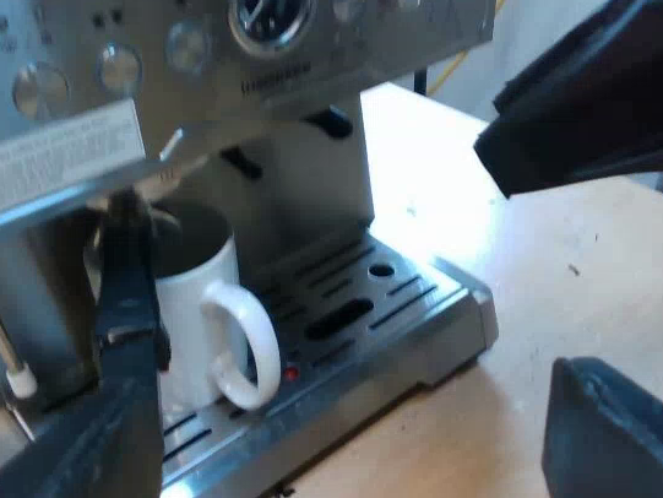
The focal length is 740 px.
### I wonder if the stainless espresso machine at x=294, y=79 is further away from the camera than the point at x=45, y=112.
yes

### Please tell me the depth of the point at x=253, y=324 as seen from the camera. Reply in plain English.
Looks like 37.4 cm.

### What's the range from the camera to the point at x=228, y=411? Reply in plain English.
That's 42.9 cm.

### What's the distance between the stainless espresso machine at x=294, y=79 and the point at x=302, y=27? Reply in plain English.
Estimated: 2.3 cm.

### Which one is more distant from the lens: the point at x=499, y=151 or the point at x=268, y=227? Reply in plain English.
My answer is the point at x=268, y=227.

